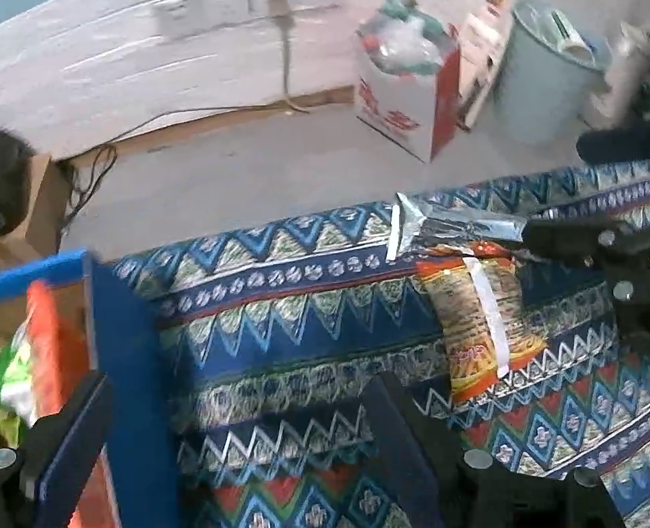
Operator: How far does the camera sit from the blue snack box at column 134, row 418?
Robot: 7.5 in
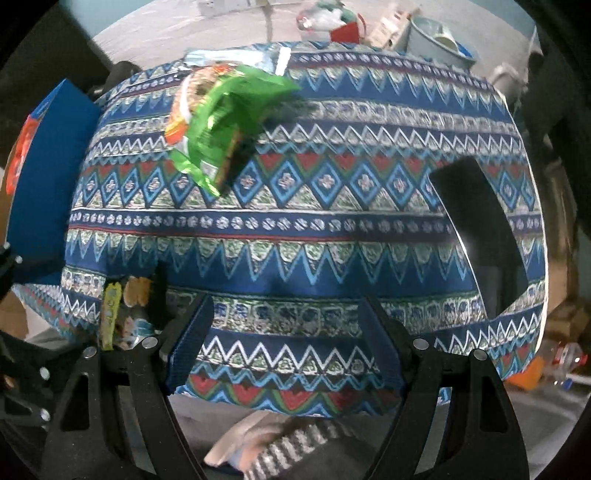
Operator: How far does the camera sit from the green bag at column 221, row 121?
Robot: 6.6 in
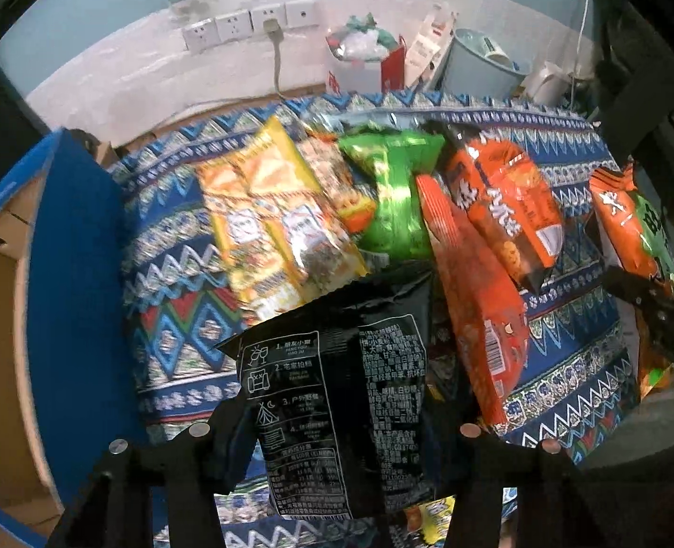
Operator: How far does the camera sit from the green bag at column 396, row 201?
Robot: 6.8 in
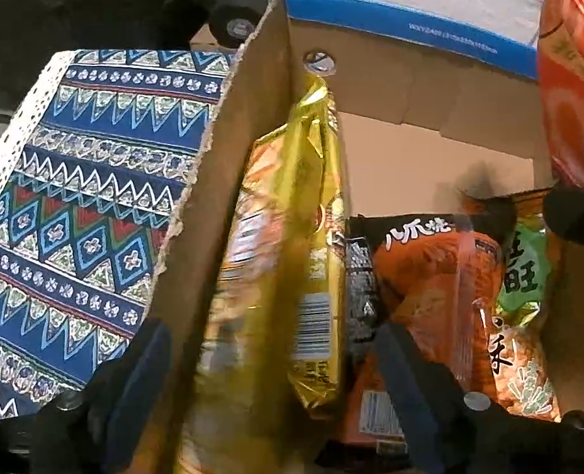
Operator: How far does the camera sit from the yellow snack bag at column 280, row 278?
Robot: 7.0 in
